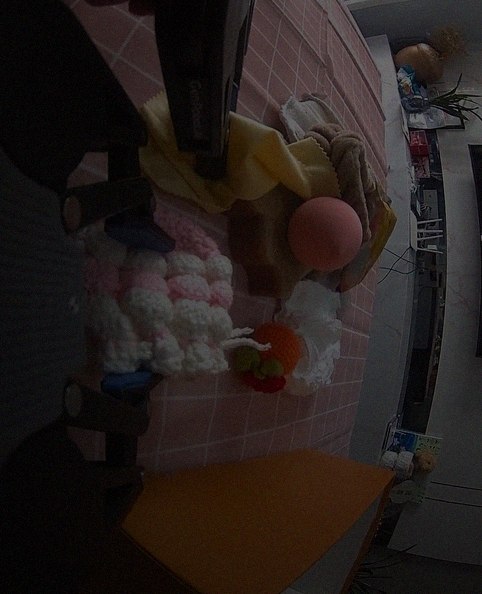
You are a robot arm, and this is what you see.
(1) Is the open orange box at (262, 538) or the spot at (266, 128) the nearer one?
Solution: the open orange box at (262, 538)
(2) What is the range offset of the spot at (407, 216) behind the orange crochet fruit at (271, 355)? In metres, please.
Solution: 1.208 m
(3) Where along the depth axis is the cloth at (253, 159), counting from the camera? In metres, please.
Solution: 0.178 m
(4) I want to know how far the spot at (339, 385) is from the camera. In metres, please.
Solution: 0.424 m
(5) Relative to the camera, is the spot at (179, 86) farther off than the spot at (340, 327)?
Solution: no
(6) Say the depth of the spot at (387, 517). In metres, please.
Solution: 1.338 m
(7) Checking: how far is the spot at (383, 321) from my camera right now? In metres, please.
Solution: 1.422 m
